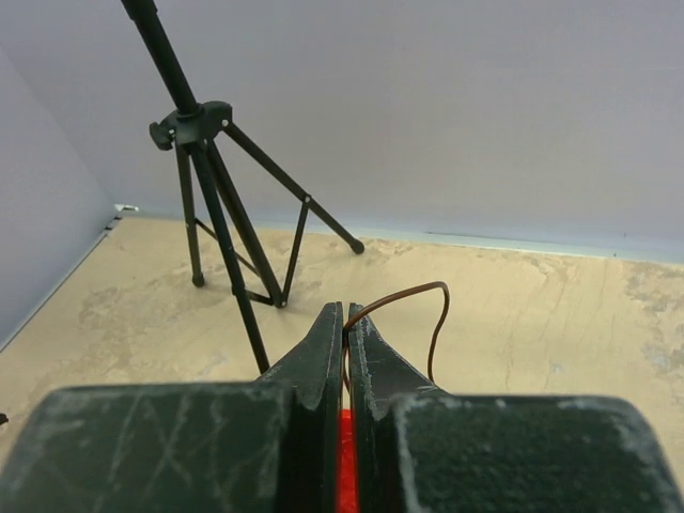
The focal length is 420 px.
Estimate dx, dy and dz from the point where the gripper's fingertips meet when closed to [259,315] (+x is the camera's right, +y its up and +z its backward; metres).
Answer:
(-0.127, -0.057, -0.445)

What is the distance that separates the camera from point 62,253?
769 millimetres

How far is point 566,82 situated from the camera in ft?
1.508

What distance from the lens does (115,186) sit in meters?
0.818

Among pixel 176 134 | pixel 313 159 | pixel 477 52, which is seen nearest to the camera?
pixel 176 134

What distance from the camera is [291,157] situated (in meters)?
0.641

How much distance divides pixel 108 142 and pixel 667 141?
83.6cm

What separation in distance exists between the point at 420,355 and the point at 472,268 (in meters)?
0.156

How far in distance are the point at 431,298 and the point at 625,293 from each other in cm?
24.1

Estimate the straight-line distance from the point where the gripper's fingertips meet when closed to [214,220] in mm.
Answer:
289

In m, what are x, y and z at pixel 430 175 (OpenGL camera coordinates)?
(0.113, 0.123, -0.595)

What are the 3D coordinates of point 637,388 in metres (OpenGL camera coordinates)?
(0.306, -0.134, -0.442)

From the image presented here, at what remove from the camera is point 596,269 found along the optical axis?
1.815 ft

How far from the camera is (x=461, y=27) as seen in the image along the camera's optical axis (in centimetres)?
45.0

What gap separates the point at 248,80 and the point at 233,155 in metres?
0.138

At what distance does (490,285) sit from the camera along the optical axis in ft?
1.849

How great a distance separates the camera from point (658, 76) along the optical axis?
430 mm

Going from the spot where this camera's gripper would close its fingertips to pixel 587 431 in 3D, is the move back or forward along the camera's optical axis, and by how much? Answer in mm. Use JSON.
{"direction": "back", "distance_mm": 118}

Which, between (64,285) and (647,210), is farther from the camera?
(64,285)

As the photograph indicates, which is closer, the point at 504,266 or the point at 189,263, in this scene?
the point at 504,266

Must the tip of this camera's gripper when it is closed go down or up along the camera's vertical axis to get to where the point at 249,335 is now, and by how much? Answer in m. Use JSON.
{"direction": "down", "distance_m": 0.059}

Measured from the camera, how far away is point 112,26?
0.571m

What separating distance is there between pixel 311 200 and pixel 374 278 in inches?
6.04

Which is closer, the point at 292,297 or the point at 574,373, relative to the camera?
the point at 574,373

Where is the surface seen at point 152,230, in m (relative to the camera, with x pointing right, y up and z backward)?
(-0.364, 0.060, -0.768)

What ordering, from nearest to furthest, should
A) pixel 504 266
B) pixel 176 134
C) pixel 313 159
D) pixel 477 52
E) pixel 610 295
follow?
pixel 176 134 → pixel 477 52 → pixel 610 295 → pixel 504 266 → pixel 313 159

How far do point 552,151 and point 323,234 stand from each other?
0.352 m
